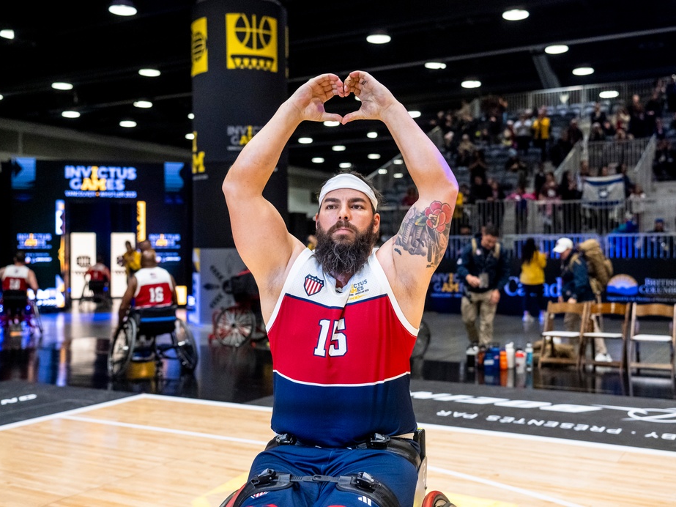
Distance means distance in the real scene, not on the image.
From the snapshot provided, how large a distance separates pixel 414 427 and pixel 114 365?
22.1 ft

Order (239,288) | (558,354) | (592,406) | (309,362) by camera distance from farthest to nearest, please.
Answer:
(239,288) > (558,354) > (592,406) > (309,362)

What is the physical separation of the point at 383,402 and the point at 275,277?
0.62m

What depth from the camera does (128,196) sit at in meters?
18.7

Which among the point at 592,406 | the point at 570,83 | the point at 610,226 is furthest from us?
the point at 570,83

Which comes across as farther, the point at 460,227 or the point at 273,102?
the point at 460,227

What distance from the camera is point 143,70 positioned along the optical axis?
16.7 m

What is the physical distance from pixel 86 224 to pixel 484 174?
11.2m

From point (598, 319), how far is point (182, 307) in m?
11.7

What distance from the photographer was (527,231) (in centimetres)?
1690

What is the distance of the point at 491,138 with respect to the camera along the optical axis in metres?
20.4

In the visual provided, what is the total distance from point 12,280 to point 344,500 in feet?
38.8

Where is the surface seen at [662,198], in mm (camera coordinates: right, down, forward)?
(6561, -1118, 15399)

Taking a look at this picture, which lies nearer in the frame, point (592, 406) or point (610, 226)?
point (592, 406)

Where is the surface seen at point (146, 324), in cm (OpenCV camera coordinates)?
(-216, 80, 854)

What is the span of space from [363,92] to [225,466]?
3.15 meters

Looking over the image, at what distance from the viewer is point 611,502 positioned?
437 centimetres

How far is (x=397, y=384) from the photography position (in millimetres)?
2739

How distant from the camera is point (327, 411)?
8.78 feet

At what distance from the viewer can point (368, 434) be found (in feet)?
8.80

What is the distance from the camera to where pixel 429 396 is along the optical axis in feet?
24.5

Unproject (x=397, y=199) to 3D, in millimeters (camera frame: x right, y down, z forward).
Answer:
(1610, -1461, 20633)

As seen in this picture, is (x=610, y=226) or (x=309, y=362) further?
(x=610, y=226)
